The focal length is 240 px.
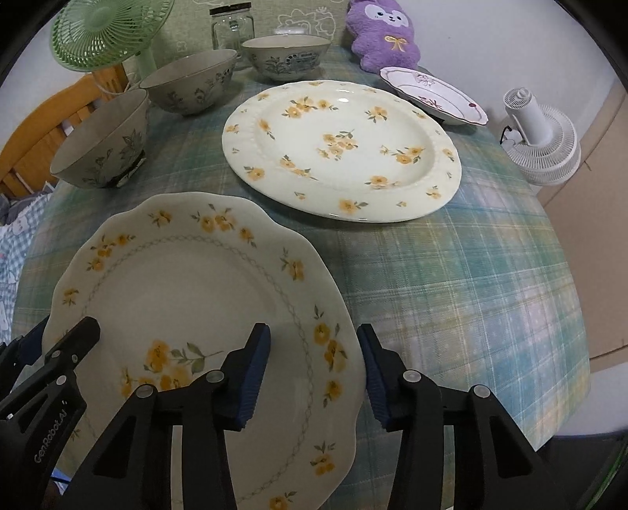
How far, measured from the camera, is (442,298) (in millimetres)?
149

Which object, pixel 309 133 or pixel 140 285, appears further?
pixel 309 133

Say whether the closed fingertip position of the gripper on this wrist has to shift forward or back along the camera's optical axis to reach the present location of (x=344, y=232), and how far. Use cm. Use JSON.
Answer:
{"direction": "forward", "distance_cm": 3.7}

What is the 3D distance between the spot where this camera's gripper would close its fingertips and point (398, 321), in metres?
0.054

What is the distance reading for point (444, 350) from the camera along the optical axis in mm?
134

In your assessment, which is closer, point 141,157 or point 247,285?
point 247,285

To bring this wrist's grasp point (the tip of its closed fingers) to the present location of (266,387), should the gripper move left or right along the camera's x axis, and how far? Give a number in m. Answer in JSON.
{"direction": "left", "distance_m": 0.025}

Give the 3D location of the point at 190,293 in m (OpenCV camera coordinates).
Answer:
(-0.075, 0.015, 0.134)

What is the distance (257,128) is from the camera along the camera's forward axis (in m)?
0.174

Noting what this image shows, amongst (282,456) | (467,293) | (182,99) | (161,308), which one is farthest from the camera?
(182,99)

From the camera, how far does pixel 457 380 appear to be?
0.125 m

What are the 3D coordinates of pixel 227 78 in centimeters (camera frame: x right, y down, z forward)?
(-9.9, -22.1, 20.3)

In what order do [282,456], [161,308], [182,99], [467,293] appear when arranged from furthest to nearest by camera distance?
1. [182,99]
2. [467,293]
3. [161,308]
4. [282,456]

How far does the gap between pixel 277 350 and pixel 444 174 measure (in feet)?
0.557

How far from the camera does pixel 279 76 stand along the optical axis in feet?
0.815

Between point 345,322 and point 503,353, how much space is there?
139mm

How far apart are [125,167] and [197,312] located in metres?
0.168

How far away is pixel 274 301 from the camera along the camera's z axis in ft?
0.418

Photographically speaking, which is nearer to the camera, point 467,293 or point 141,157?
point 467,293

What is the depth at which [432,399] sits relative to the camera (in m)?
0.062

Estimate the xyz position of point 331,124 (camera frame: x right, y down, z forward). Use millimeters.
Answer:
(19, -144, 210)

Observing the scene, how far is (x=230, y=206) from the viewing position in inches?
5.14

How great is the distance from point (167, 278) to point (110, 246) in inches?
2.09

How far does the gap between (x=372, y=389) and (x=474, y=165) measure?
0.270 m

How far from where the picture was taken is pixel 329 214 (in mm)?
133

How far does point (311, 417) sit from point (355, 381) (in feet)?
0.096

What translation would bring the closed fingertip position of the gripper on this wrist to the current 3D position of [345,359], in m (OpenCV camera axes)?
(0.014, 0.003, -0.029)
